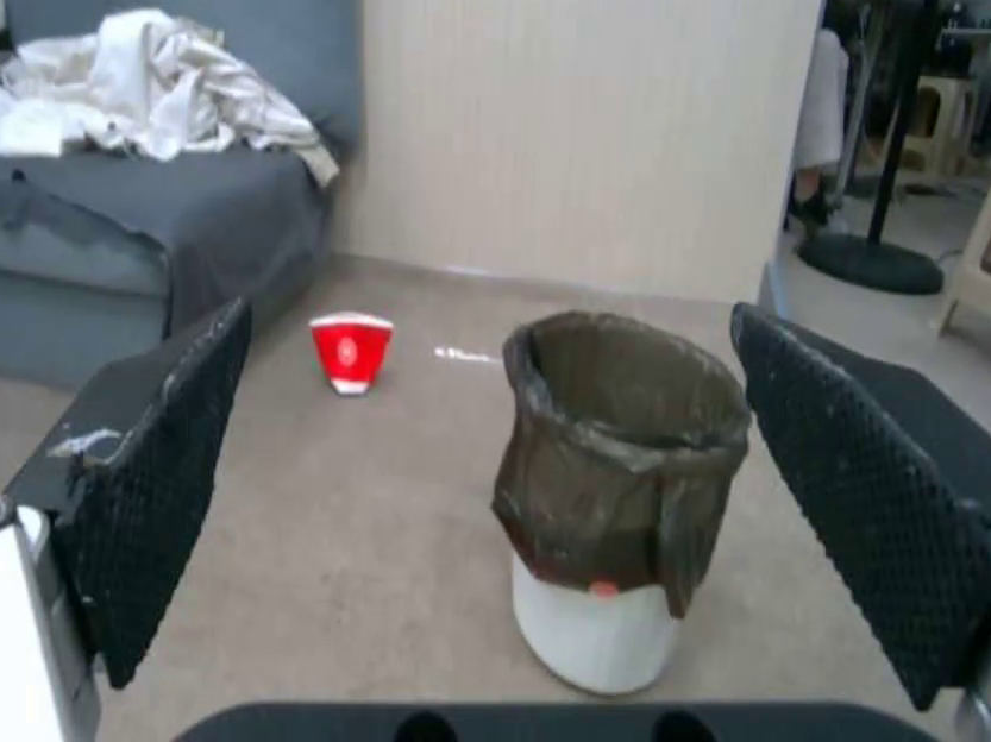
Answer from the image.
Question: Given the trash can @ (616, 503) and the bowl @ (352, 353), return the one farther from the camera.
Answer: The farther one is the bowl.

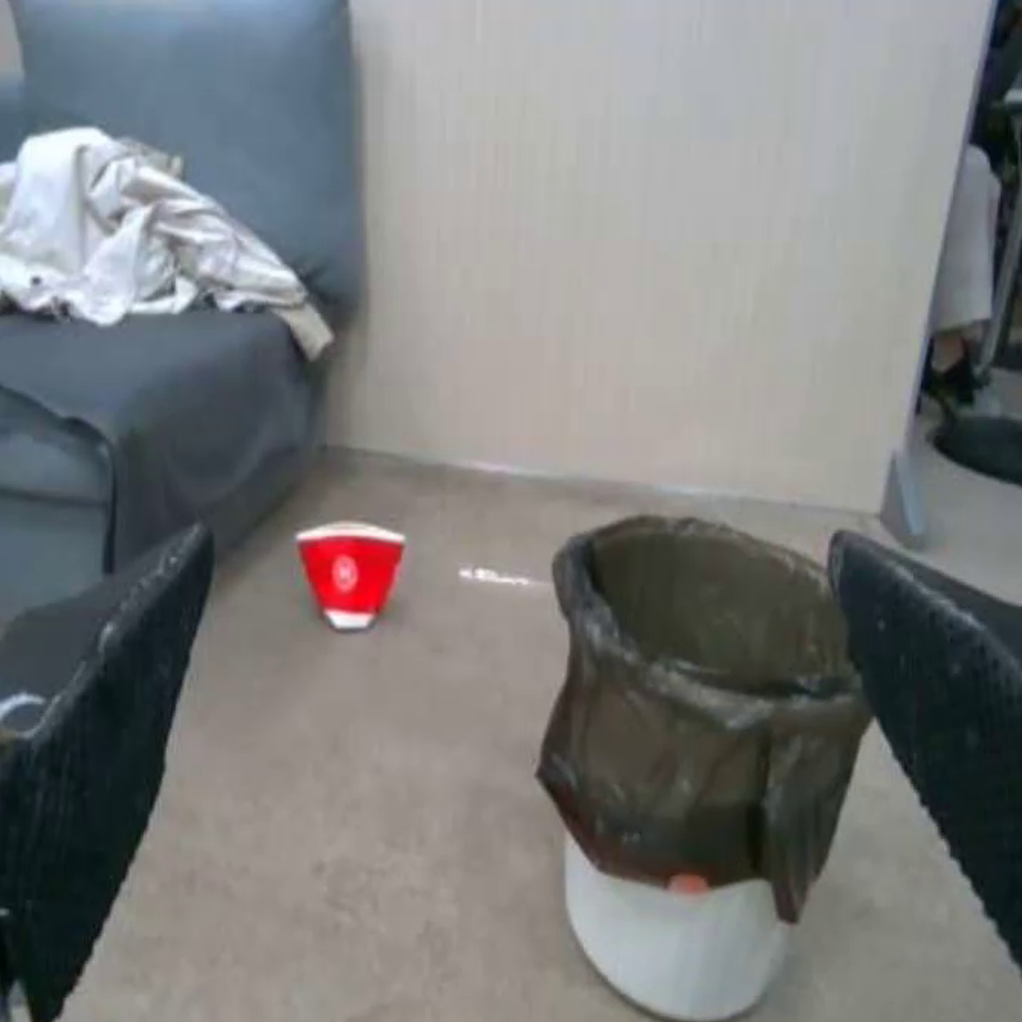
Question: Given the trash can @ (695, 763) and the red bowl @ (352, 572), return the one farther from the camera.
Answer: The farther one is the red bowl.

